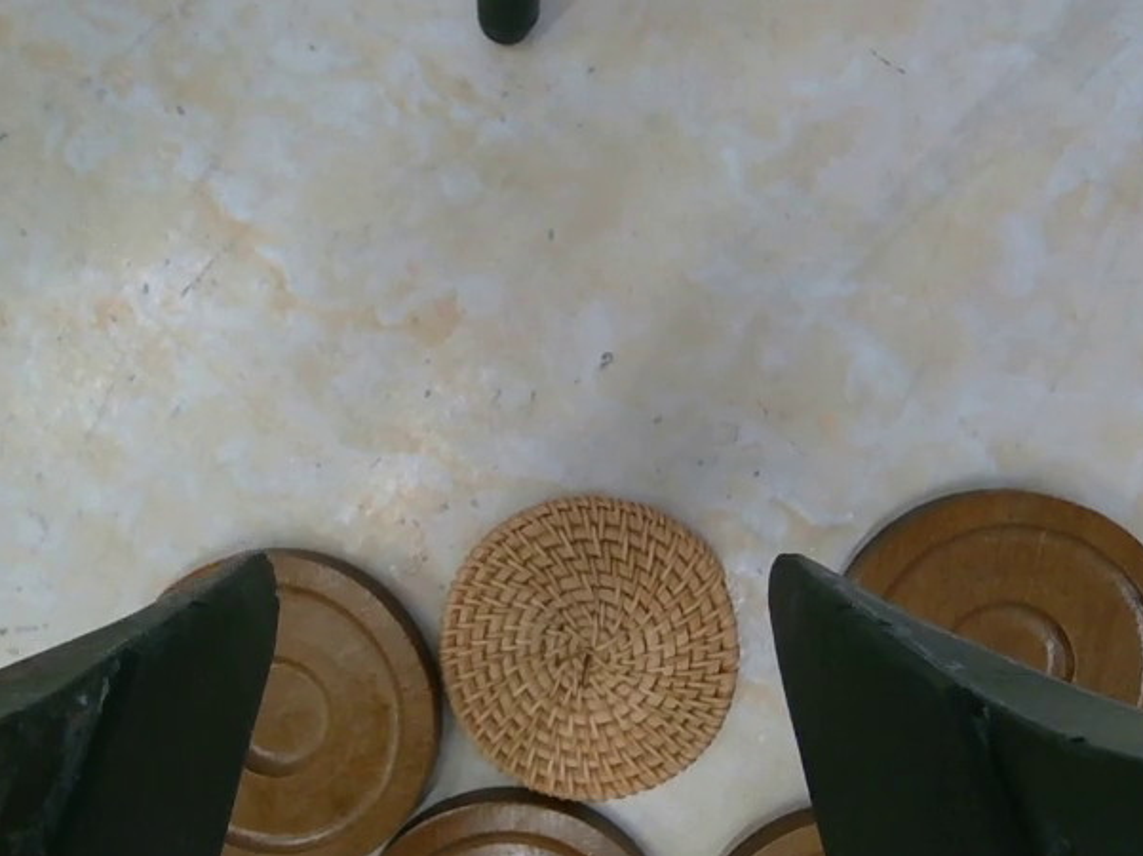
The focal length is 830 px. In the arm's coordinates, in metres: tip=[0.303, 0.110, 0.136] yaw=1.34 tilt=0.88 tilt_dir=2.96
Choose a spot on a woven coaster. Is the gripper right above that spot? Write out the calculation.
Woven coaster: at (592, 642)
Spot straight below the gripper: (549, 528)
Error right in the picture ≈ 0.014 m
Error up in the picture ≈ -0.036 m
Picture right, in the arm's axes = (cos(yaw), sin(yaw)) = (cos(1.34), sin(1.34)) = (0.229, 0.973)
Picture up, in the arm's axes = (-sin(yaw), cos(yaw)) = (-0.973, 0.229)
Move = error right × picture right + error up × picture up = 0.014 × (0.229, 0.973) + (-0.036) × (-0.973, 0.229) = (0.038, 0.005) m
Target = tip + move = (0.303, 0.110) + (0.038, 0.005) = (0.341, 0.115) m
Distance to move = √(0.038² + 0.005²) = 0.038 m
Lined up (within 0.02 m)? 0.038 ≥ 0.02, so no
